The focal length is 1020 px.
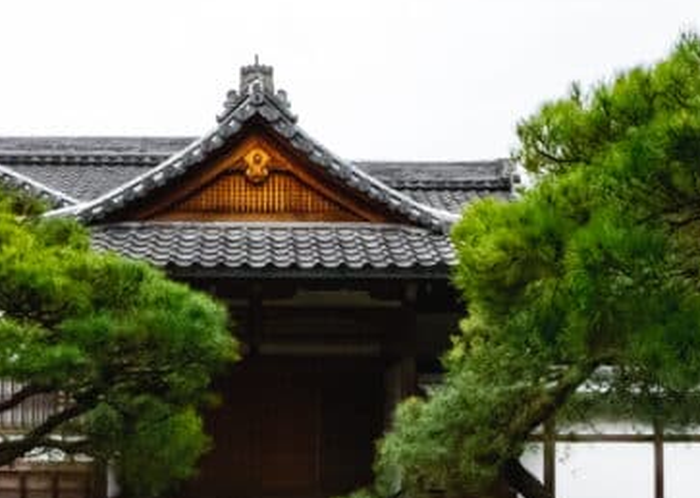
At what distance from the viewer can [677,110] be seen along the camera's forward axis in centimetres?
445

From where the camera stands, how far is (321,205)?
604 inches

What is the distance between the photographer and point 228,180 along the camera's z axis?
15258 mm

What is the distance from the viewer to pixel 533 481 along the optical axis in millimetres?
11163

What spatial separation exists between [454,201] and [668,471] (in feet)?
26.6

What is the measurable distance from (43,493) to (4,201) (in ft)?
25.1

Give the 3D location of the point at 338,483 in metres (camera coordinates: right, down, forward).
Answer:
(-0.20, 3.85, 16.54)

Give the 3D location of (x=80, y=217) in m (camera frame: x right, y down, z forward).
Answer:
(-3.83, -0.45, 14.24)

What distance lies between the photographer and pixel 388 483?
1136 centimetres

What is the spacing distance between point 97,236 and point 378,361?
5.04 metres

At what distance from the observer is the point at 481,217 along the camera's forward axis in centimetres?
536

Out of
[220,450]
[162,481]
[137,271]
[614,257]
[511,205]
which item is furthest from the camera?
[220,450]

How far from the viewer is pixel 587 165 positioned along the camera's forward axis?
5.05 metres

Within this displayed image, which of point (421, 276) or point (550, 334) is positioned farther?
point (421, 276)

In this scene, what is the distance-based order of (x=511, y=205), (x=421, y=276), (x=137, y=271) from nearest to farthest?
(x=511, y=205)
(x=137, y=271)
(x=421, y=276)

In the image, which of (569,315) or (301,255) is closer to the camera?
(569,315)

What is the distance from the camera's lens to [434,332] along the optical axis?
51.5 feet

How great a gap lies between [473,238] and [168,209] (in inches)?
402

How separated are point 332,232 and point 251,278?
1935 millimetres

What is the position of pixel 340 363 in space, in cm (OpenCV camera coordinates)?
(-17, 187, 1653)

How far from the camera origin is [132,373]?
29.4 feet

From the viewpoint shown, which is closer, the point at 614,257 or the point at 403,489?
the point at 614,257

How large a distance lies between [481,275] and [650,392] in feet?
17.3
